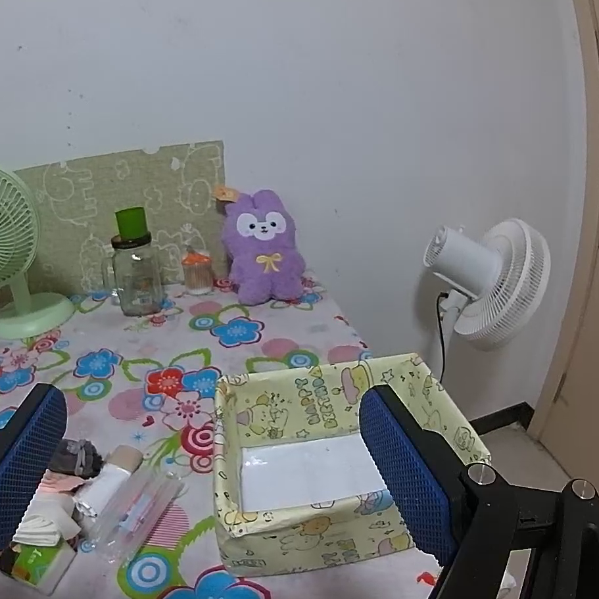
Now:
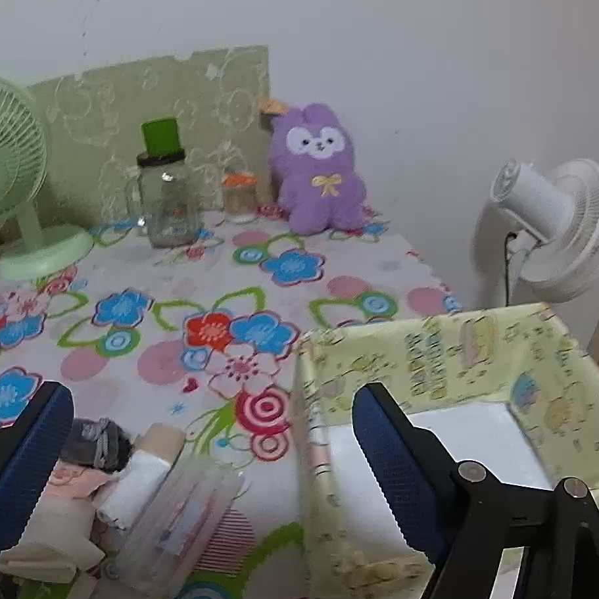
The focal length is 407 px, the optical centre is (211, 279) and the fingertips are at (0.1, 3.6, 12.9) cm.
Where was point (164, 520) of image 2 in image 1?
[122, 508]
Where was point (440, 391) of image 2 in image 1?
[332, 421]
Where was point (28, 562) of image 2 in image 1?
[27, 530]
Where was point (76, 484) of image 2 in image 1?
[61, 483]
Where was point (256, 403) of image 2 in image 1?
[196, 434]
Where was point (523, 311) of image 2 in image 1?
[398, 359]
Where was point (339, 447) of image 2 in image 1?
[253, 462]
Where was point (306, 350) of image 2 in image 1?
[219, 389]
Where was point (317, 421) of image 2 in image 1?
[219, 439]
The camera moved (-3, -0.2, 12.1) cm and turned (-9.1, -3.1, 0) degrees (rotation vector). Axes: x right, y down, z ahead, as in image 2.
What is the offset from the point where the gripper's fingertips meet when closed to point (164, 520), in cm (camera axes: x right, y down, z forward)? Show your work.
Same point in image 1: (122, 508)
Lens distortion: too large to triangulate
Depth ≈ 22.7 cm
Right of the camera ≈ -3.1 cm
Down from the camera ≈ 15.5 cm
From the fingertips = (right, down, depth) − fingertips = (-3.1, 15.5, 22.7) − (0.1, 3.6, 12.9) = (-3.2, 11.9, 9.8) cm
Between the fingers? no
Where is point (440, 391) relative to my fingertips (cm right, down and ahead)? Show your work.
Same point in image 1: (332, 421)
Lens distortion: too large to triangulate
Depth ≈ 25.3 cm
Right of the camera ≈ 16.6 cm
Down from the camera ≈ 8.1 cm
From the fingertips = (right, down, depth) − fingertips = (16.6, 8.1, 25.3) − (0.1, 3.6, 12.9) = (16.5, 4.5, 12.4) cm
Between the fingers? no
